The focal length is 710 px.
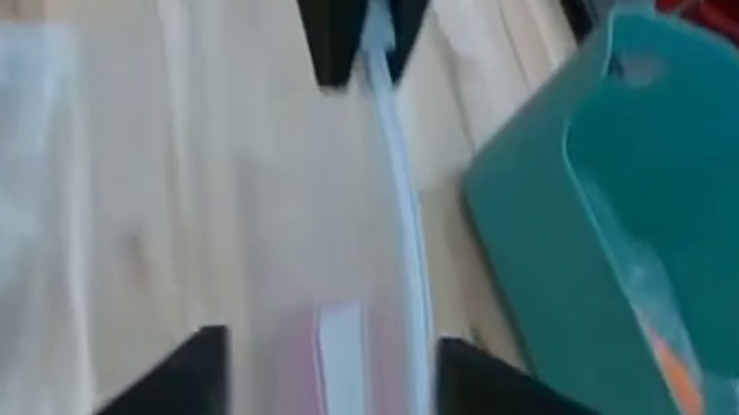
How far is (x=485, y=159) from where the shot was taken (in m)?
0.410

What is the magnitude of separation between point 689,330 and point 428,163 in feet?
0.671

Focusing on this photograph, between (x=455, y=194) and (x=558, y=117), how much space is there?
8.2cm

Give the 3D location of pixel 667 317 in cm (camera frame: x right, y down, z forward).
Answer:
(16.0, 6.0, 41.0)

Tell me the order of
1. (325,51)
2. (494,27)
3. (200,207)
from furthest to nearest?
(494,27), (200,207), (325,51)

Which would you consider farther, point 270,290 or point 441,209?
point 441,209

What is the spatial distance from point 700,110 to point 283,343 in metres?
0.312

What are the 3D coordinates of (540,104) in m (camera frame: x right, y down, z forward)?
(0.085, -0.052, 0.381)

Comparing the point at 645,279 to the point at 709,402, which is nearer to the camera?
the point at 709,402

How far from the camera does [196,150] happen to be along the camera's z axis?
1.035 ft

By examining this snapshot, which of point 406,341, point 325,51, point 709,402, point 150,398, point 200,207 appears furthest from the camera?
point 709,402

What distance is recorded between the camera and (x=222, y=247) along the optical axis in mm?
298

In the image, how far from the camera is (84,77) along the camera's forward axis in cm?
29.5

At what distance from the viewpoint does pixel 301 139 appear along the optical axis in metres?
0.363

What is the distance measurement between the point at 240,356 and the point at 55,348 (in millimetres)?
74

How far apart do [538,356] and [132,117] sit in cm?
23.2

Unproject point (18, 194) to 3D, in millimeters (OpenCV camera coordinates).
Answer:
(-131, -5, 250)

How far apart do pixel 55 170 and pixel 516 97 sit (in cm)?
35.1

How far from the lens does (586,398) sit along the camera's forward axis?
1.149 ft

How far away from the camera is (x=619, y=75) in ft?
1.442

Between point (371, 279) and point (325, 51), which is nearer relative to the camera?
point (325, 51)

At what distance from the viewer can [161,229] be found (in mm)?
283

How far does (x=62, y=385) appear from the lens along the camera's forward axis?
0.744 feet
